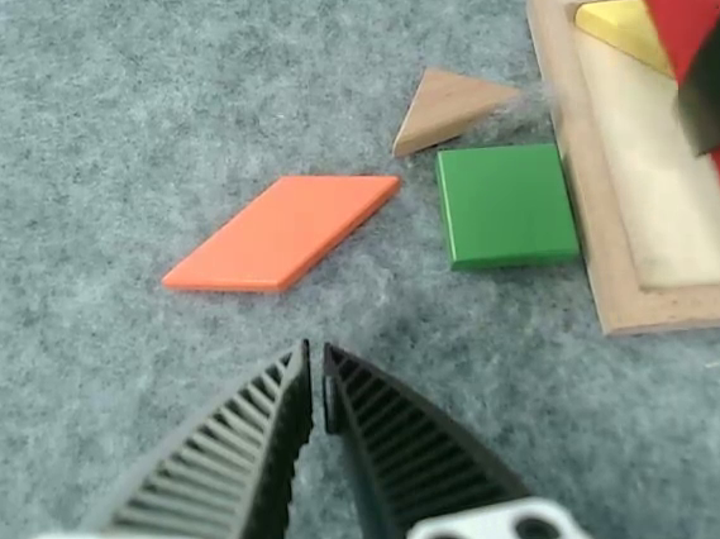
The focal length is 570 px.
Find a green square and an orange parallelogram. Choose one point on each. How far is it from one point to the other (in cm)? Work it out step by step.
Green square: at (505, 205), depth ~ 15.4 cm
Orange parallelogram: at (286, 232), depth ~ 15.8 cm
Gap across the image ~ 6.0 cm
Depth gap = 15.8 - 15.4 = 0.4 cm
Total distance = sqrt(gap across the image**2 + depth gap**2) = sqrt(6.0**2 + 0.4**2) = 6.0 cm
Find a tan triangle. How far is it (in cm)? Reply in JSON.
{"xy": [448, 106], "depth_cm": 17.3}
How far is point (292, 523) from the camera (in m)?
0.136
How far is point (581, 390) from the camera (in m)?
0.145
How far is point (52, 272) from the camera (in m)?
0.163
